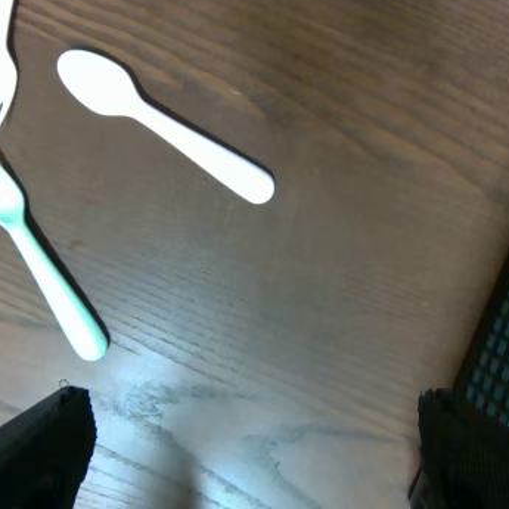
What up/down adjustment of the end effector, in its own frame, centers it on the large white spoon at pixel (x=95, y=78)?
up 32mm
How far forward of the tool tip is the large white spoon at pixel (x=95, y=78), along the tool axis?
approximately 257mm
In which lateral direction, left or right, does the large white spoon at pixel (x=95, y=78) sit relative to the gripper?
left
